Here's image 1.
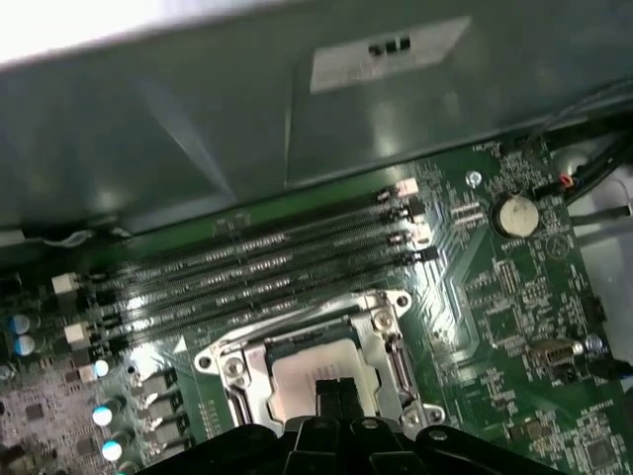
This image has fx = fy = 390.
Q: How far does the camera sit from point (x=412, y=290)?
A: Estimated at 18.6 cm.
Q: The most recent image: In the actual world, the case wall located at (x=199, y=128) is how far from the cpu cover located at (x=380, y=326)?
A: Close to 12.6 cm.
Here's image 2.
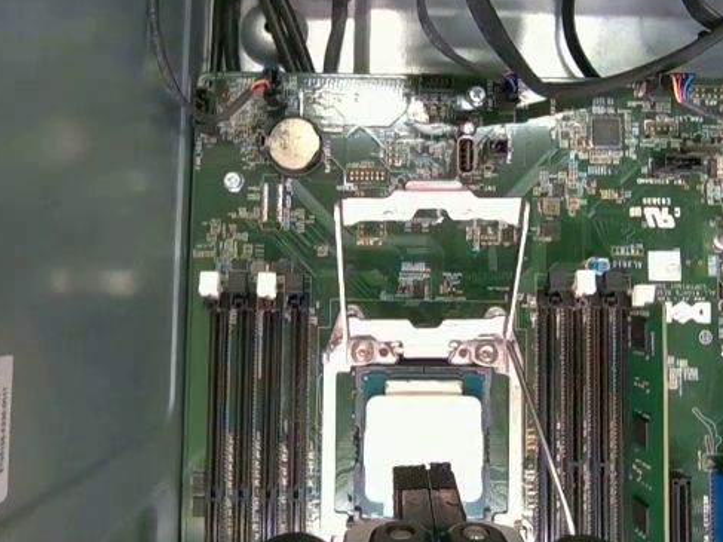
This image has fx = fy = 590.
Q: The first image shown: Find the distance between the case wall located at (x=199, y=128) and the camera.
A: Maybe 8.2 cm.
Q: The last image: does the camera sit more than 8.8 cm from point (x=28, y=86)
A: yes
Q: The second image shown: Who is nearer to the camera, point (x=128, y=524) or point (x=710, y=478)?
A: Point (x=128, y=524), by the look of it.
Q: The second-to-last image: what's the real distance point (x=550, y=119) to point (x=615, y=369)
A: I'd say 12.1 cm.
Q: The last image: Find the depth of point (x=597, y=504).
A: About 21.9 cm.
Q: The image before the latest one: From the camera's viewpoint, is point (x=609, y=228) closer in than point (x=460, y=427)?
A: no
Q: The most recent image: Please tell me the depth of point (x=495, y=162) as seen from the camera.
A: 22.8 cm or so.
